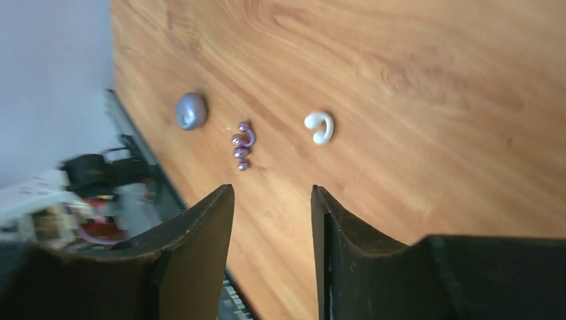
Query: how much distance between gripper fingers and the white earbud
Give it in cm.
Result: 11.5
